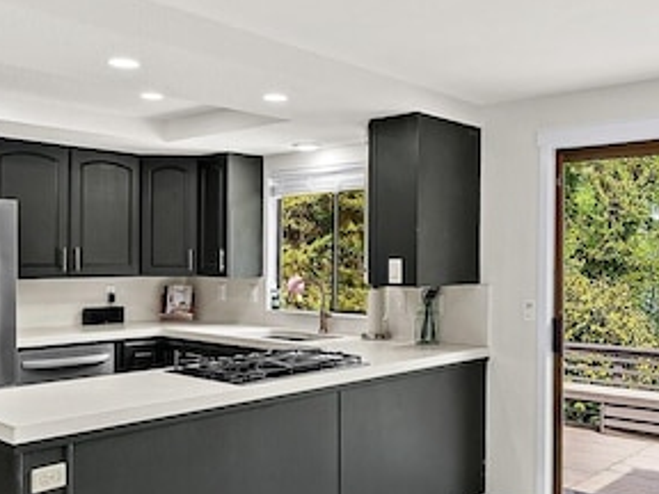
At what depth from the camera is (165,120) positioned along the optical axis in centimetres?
537

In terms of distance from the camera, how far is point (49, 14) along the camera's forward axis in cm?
258

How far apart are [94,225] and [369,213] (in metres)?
2.24

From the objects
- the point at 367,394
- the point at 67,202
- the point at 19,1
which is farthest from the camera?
the point at 67,202

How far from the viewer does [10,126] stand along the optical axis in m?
4.71

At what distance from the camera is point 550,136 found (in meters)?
4.08

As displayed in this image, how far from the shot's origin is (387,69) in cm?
365

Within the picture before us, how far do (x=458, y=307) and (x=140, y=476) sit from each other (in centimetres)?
236

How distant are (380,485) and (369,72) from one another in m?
2.00

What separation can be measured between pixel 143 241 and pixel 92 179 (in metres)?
0.58

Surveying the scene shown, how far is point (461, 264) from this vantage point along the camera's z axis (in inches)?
170

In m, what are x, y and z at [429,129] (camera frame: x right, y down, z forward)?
(0.55, -0.64, 4.15)

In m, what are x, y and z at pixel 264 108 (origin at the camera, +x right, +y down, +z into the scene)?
(-0.33, -0.73, 4.08)

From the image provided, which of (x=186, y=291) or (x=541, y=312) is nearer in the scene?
(x=541, y=312)

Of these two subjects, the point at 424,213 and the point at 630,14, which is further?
the point at 424,213

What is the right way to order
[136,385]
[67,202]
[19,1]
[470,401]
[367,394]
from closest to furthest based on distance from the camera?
[19,1]
[136,385]
[367,394]
[470,401]
[67,202]

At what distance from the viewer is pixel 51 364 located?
4.86 metres

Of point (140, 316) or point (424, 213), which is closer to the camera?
point (424, 213)

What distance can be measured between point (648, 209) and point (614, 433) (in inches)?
52.4

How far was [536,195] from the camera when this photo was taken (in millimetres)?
4155

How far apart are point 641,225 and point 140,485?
110 inches

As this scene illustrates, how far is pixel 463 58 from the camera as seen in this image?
3408 millimetres

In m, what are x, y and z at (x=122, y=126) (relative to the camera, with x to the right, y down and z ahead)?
(-1.35, -0.79, 5.21)
